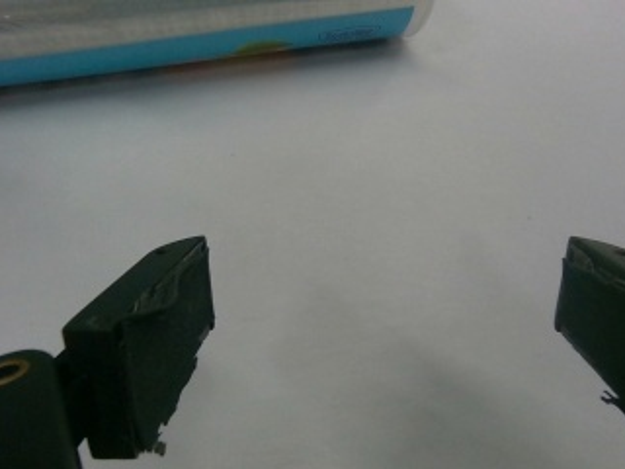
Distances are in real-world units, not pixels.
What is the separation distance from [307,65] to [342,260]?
105mm

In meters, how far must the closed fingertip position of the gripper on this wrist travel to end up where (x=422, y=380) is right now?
0.041

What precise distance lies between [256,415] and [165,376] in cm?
4.8

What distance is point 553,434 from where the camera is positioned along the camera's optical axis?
115 millimetres

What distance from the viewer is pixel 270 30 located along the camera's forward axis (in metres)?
0.185

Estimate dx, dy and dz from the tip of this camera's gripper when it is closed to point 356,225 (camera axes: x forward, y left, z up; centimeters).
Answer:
(4.1, 0.2, 1.0)

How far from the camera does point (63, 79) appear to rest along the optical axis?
0.597 ft

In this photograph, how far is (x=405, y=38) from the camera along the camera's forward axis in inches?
8.49

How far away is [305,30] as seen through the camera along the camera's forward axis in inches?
7.46

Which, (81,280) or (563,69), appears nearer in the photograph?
(81,280)

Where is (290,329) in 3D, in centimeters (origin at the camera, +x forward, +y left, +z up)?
(13.0, 0.7, -2.9)

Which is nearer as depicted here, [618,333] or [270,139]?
[618,333]

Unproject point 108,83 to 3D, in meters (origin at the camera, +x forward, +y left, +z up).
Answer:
(0.186, 0.086, 0.064)

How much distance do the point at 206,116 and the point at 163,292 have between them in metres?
0.119

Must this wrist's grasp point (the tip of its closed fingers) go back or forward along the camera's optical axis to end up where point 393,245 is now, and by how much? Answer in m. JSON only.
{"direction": "forward", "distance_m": 0.037}

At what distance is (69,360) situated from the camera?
0.217 feet

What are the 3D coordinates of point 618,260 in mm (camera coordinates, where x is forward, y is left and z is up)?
(72, -56, -5)

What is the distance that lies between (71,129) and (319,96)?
0.100m

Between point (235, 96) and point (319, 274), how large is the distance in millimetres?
92

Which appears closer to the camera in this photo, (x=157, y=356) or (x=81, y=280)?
(x=157, y=356)

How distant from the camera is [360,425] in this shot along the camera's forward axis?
116 mm

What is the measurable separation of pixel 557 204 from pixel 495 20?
13.1 centimetres

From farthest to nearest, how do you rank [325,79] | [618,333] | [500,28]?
1. [500,28]
2. [325,79]
3. [618,333]

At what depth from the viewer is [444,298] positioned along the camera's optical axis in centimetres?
13.7

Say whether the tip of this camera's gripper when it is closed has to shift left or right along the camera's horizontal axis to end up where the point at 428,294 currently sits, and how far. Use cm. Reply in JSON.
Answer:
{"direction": "right", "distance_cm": 2.1}

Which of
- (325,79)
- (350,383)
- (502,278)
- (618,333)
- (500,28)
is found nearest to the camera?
(618,333)

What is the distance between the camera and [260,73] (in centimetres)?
19.5
